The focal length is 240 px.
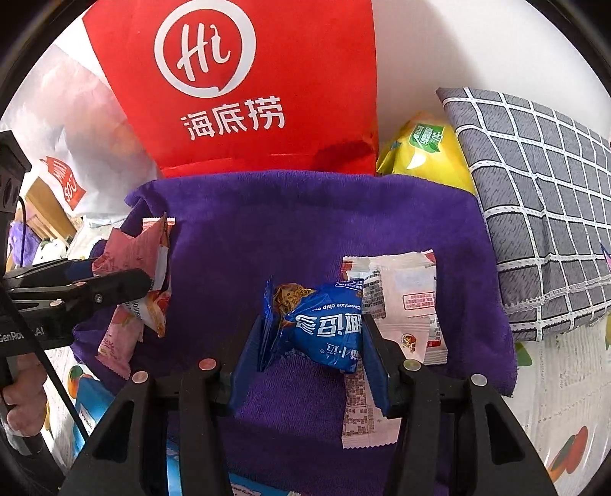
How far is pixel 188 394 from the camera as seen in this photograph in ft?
0.191

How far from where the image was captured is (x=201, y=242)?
0.199 m

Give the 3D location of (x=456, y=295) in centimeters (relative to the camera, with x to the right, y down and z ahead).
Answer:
(9.2, 2.3, 12.7)

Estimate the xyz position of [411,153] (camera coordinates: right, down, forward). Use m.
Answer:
(0.083, -0.089, 0.168)

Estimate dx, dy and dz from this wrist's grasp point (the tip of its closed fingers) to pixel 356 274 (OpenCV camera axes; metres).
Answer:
(0.027, -0.027, 0.015)

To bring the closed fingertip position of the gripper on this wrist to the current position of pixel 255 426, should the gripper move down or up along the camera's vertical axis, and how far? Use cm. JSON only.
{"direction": "down", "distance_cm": 6.7}

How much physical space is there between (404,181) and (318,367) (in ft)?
0.479

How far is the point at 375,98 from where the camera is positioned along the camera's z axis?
12.8cm

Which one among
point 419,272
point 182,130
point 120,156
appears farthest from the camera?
point 120,156

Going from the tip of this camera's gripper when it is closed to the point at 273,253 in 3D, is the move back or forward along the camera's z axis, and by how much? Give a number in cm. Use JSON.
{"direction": "forward", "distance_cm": 5.2}

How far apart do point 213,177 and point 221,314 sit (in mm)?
127

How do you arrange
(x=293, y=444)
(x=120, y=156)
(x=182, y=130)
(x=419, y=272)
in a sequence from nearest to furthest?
(x=293, y=444)
(x=419, y=272)
(x=182, y=130)
(x=120, y=156)

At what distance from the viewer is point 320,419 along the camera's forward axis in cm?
11.5

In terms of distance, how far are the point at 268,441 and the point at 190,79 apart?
250 millimetres

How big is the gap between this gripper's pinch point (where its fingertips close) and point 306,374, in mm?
34

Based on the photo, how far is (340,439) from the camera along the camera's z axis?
0.107 meters

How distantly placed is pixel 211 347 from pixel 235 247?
0.084 metres

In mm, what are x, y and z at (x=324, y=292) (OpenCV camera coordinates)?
(7, 16, 115)

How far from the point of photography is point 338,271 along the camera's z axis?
6.48 inches

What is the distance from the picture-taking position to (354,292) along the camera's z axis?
0.118 metres

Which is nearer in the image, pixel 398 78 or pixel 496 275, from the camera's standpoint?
pixel 496 275

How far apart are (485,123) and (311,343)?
22.6 cm

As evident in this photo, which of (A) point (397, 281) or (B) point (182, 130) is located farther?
(B) point (182, 130)

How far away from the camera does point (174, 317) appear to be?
16.3 cm

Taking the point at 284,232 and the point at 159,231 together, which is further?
the point at 284,232

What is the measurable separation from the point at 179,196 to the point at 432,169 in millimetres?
244

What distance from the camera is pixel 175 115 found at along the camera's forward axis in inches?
5.82
